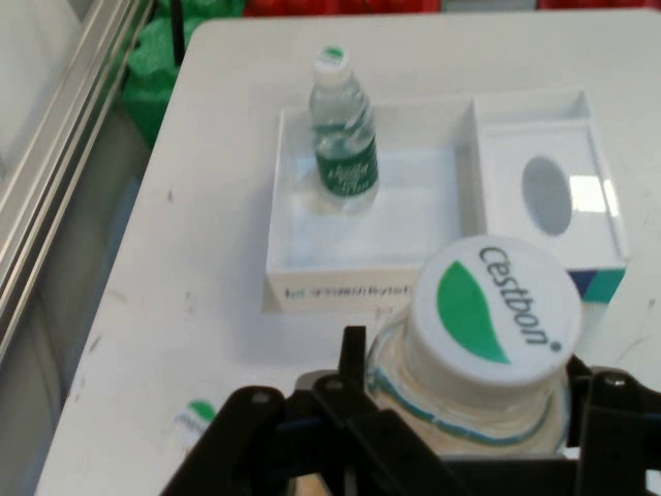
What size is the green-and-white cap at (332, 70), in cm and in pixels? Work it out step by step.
True size: about 3.2 cm
Edge pixels: (332, 47), (332, 86)
Size in the image = 86 - 47 = 39 px
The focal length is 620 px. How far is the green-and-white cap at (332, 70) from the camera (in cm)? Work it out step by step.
Depth = focal length * true size / size in the image = 620 * 3.2 / 39 = 50.9 cm
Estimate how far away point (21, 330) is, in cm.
85.5
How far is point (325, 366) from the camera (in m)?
0.575
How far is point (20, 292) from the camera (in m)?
0.709
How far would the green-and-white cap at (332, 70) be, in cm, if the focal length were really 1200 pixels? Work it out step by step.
Depth = focal length * true size / size in the image = 1200 * 3.2 / 39 = 98.5 cm
